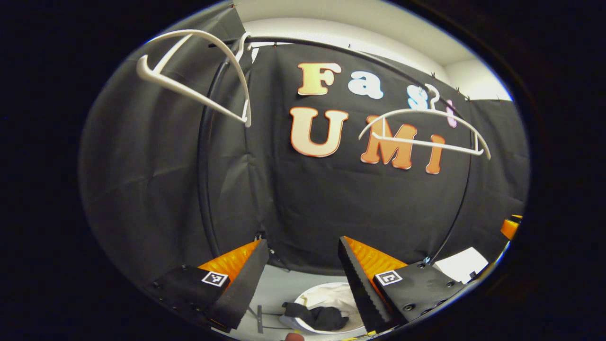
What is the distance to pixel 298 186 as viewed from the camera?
943 mm

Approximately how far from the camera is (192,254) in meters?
0.474

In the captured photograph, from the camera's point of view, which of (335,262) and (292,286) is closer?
(292,286)

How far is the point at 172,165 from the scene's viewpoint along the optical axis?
1.366ft

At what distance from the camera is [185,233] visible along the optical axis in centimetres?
46.7

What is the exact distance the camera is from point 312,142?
0.875 meters

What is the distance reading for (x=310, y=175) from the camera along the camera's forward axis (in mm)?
917

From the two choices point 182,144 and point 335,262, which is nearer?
point 182,144

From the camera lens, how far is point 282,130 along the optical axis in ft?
2.953

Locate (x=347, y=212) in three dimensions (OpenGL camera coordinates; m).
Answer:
(0.289, -0.288, -0.908)

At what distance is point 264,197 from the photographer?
0.969 m

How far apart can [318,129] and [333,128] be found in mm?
85

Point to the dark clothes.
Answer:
(317, 316)

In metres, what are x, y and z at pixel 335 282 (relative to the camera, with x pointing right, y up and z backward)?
(0.264, -0.994, -0.893)

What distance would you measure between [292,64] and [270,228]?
132.4 cm

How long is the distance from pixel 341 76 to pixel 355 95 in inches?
6.79

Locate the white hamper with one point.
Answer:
[326, 296]

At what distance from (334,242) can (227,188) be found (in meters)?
0.815
